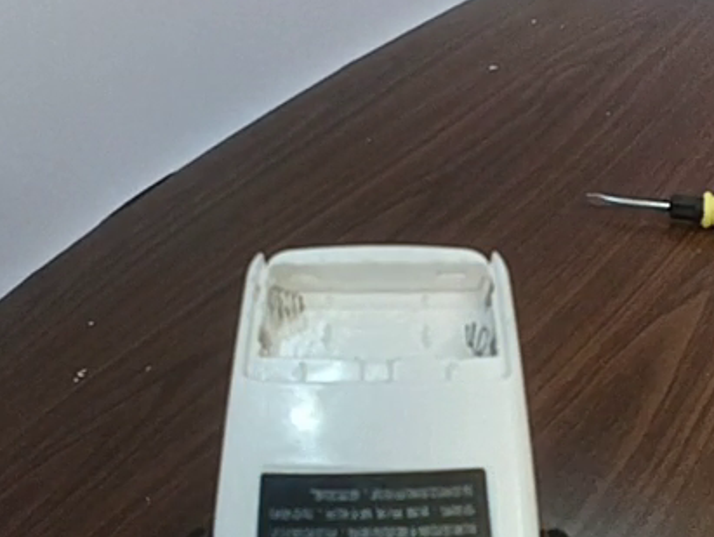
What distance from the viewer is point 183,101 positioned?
1.705ft

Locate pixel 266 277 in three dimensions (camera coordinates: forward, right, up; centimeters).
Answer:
(12.0, -1.9, -0.2)

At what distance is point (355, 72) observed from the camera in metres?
0.57

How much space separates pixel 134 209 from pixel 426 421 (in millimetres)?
454

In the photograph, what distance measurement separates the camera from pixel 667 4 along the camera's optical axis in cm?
50.9

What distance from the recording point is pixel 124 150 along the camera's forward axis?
0.50 meters

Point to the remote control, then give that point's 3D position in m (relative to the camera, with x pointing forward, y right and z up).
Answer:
[372, 468], at (0.091, 0.002, -0.032)

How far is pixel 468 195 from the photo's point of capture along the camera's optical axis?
0.36 metres

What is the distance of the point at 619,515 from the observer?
0.632 feet

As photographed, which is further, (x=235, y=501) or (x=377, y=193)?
(x=377, y=193)

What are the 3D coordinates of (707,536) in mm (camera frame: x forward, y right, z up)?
(173, 129, -99)

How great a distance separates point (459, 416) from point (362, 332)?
2.8cm

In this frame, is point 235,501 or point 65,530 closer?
point 235,501

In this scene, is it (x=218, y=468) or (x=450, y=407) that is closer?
(x=450, y=407)

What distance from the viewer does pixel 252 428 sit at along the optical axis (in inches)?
3.80

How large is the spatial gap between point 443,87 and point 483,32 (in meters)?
0.13

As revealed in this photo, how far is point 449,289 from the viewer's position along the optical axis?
12.0 cm

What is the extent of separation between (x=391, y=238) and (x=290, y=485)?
10.69 inches
